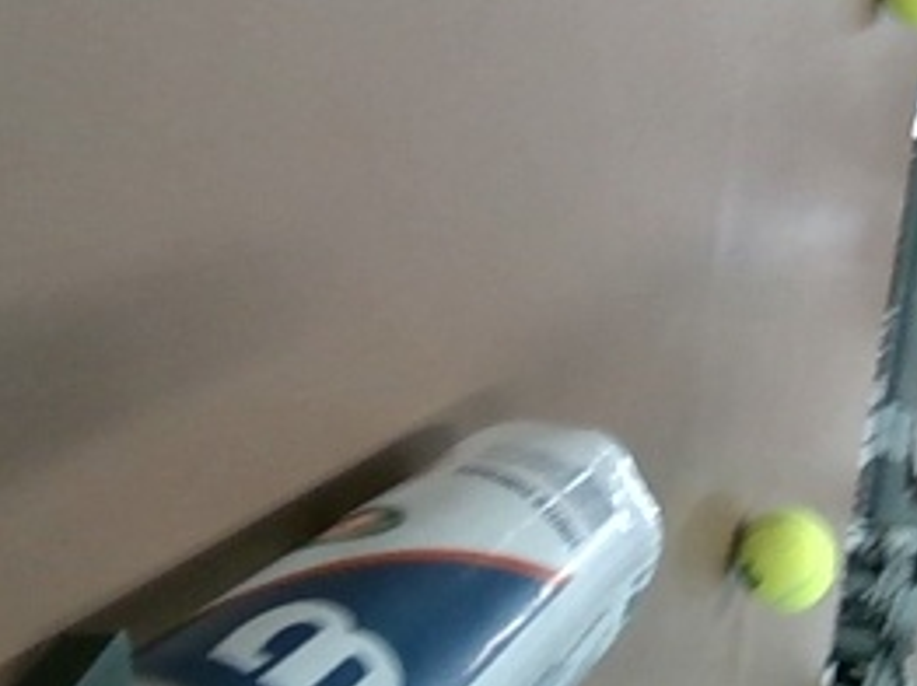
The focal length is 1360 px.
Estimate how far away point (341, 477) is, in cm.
36.9
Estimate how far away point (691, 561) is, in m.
0.80
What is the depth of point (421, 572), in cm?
31.6
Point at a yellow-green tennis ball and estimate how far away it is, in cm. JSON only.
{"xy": [785, 551], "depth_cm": 91.2}
